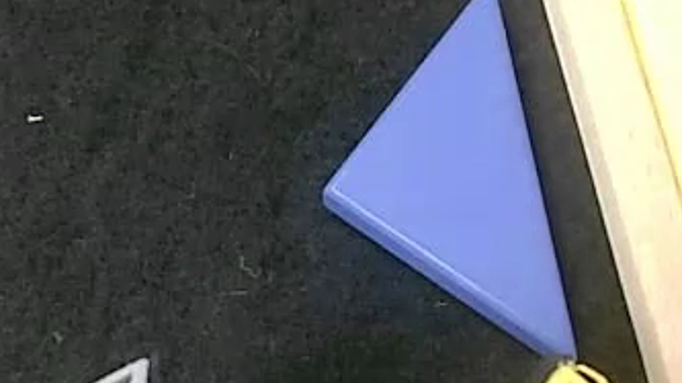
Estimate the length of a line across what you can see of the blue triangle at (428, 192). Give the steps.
Physical span ≈ 3.3 cm
Opposite edges: (333, 214), (537, 168)
Apparent span = √((537 − 333)² + (214 − 168)²) = 209 px
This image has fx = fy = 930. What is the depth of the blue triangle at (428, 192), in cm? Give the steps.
Distance = focal length × physical span ÷ apparent span = 930 × 3.3 ÷ 209 = 14.7 cm
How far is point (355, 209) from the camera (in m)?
0.152
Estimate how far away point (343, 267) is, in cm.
15.4
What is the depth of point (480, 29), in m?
0.158
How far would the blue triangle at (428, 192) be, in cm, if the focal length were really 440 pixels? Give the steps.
Distance = focal length × physical span ÷ apparent span = 440 × 3.3 ÷ 209 = 6.9 cm
